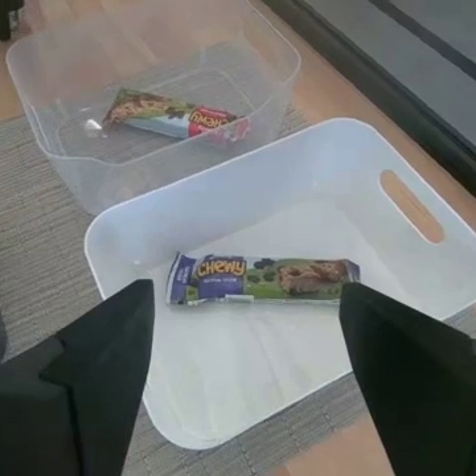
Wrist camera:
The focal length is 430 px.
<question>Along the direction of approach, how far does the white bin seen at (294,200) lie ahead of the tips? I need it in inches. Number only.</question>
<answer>8.9</answer>
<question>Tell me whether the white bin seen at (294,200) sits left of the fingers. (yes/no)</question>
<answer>no</answer>
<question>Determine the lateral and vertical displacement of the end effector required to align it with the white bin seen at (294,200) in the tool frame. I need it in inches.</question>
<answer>right: 2.2; down: 1.3</answer>
